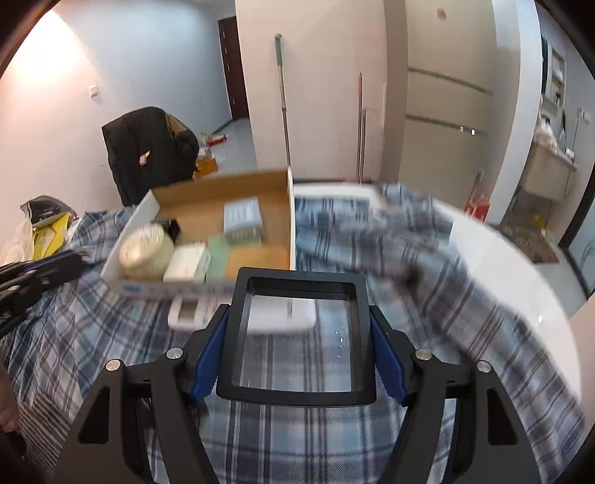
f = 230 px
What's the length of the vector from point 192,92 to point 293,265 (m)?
3.40 m.
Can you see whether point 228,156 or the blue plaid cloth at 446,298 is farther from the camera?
Point 228,156.
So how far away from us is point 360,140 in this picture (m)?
1.23 m.
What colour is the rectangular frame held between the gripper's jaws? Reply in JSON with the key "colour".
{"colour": "black"}
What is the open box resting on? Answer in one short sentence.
The open box is resting on a plaid cloth spread over the table.
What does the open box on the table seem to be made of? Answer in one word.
Cardboard
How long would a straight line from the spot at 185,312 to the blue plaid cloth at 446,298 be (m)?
0.25 m.
